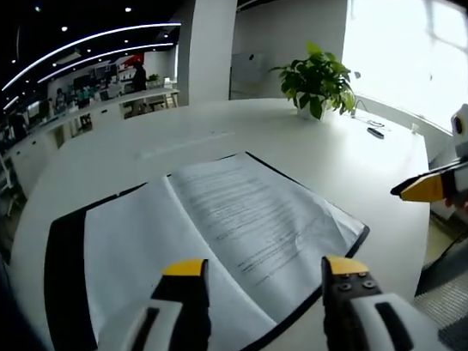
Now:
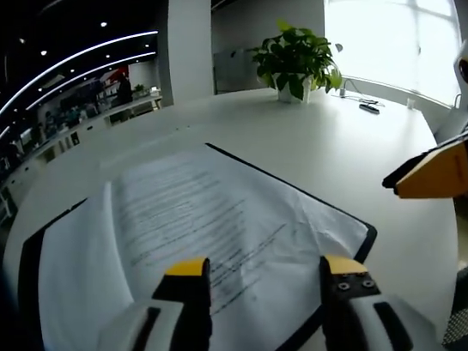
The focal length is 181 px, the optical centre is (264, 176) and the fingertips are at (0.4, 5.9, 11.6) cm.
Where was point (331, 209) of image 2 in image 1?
[341, 212]
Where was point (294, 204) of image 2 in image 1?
[320, 207]
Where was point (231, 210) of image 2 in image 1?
[277, 210]
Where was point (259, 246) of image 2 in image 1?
[291, 239]
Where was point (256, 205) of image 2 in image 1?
[294, 208]
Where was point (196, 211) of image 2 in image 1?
[257, 206]
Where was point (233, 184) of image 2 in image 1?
[279, 189]
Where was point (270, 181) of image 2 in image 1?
[302, 190]
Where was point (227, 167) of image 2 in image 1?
[271, 175]
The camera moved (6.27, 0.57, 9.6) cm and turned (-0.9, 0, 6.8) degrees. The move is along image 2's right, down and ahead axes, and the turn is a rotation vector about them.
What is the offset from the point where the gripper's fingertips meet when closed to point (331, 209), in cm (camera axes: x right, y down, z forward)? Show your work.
Same point in image 1: (341, 212)
Lens distortion: too large to triangulate
Depth ≈ 16.6 cm
Right of the camera ≈ 6.4 cm
Down from the camera ≈ 3.3 cm
From the fingertips = (right, down, depth) - fingertips = (6.4, 3.3, 16.6) - (0.4, 5.9, 11.6) = (6.0, -2.6, 5.0) cm
Would closing now pinch that exact spot? no
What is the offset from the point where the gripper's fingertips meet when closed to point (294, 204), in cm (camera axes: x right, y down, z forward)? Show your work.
Same point in image 1: (320, 207)
Lens distortion: too large to triangulate
Depth ≈ 16.9 cm
Right of the camera = (x - centre x) × depth / focal length = (294 - 264) × 16.9 / 181 = 2.8 cm
Down from the camera = (y - centre y) × depth / focal length = (204 - 176) × 16.9 / 181 = 2.6 cm
From the fingertips = (right, down, depth) - fingertips = (2.8, 2.6, 16.9) - (0.4, 5.9, 11.6) = (2.4, -3.3, 5.3) cm
Would closing now pinch that exact spot? no
